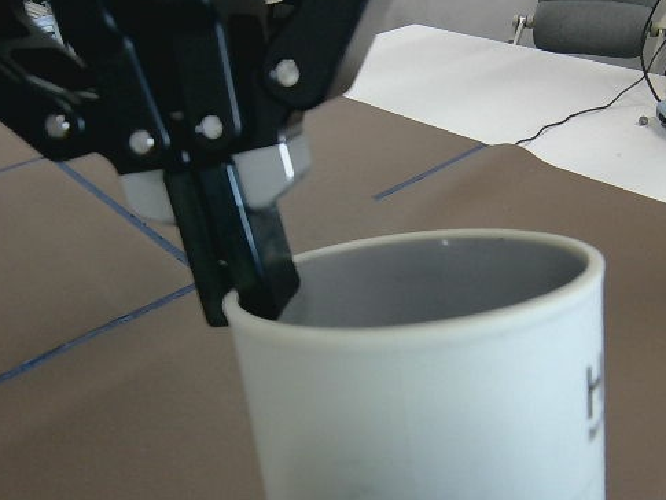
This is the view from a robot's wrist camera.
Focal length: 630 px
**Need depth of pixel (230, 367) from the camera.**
Pixel (230, 367) sits about 48.1 centimeters away.

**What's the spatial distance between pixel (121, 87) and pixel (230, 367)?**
~34.5 centimeters

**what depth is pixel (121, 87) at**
About 16.2 centimeters.

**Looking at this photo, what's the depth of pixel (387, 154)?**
I'd say 78.7 centimeters.

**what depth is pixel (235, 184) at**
Roughly 16.3 centimeters from the viewpoint.

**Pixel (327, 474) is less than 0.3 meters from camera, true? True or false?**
true

